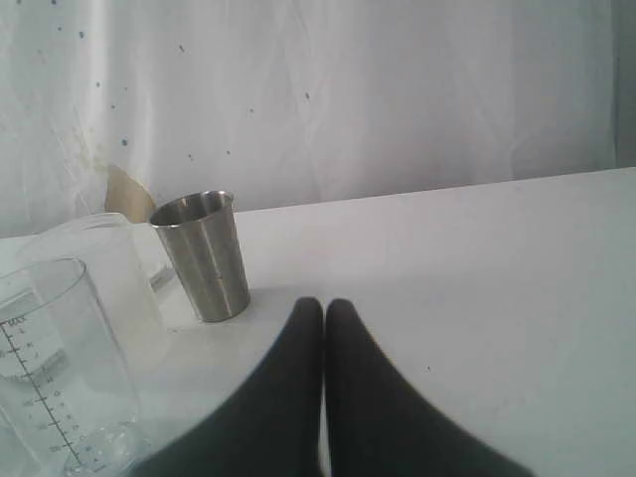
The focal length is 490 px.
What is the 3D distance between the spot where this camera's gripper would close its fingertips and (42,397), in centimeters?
26.7

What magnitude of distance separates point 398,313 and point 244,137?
45.8cm

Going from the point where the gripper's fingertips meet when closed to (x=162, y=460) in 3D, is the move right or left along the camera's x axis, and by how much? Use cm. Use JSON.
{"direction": "left", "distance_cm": 2.0}

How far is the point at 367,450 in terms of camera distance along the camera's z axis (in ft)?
0.20

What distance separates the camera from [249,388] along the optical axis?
7.9 centimetres

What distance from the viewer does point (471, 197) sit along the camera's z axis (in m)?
0.69

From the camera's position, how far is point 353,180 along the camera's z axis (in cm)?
81.5

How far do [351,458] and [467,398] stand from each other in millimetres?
330

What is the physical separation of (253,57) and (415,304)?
474mm

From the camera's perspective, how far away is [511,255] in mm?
527

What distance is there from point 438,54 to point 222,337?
49.4 cm

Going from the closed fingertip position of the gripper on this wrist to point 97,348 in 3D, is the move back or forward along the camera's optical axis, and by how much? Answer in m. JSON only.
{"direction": "forward", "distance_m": 0.216}

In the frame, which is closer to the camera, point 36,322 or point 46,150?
point 36,322

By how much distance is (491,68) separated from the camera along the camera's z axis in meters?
0.70

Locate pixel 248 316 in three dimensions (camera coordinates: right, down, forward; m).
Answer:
(-0.073, 0.106, 0.523)

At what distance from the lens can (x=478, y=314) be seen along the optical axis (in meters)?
0.45

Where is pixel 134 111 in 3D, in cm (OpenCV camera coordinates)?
(-31.0, -17.8, 83.7)

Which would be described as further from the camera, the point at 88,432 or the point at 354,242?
the point at 354,242

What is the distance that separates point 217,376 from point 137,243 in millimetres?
413

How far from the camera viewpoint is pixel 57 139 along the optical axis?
0.90m

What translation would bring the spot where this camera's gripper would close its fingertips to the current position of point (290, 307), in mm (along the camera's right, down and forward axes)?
(-30, 63, 402)

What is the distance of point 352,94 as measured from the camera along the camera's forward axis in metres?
0.76

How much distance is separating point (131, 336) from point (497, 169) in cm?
57.7

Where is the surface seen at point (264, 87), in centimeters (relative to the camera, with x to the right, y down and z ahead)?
(-8.3, -20.4, 77.5)

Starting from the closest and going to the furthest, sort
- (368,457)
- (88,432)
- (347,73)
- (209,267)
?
(368,457)
(88,432)
(209,267)
(347,73)

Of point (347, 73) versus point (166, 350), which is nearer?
point (166, 350)

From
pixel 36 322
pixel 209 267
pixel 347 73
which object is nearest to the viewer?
pixel 36 322
